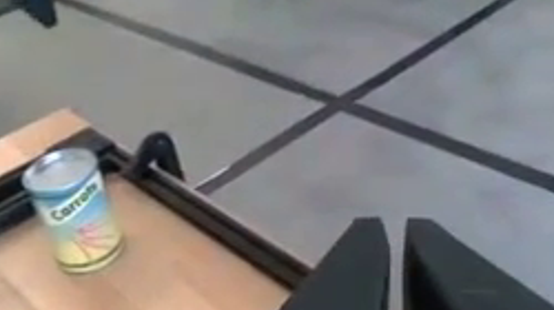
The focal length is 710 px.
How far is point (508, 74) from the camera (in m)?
2.705
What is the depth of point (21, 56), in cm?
337.8
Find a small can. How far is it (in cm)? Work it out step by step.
Position in the image: (65, 187)
Edge pixels: (53, 151), (92, 269)
Size in pixels = √((92 − 53)² + (269 − 151)²) = 124 px
True size ≈ 11.7 cm
Distance = focal length × true size / size in pixels = 710 × 11.7 / 124 = 67.0 cm
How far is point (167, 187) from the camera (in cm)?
76.1
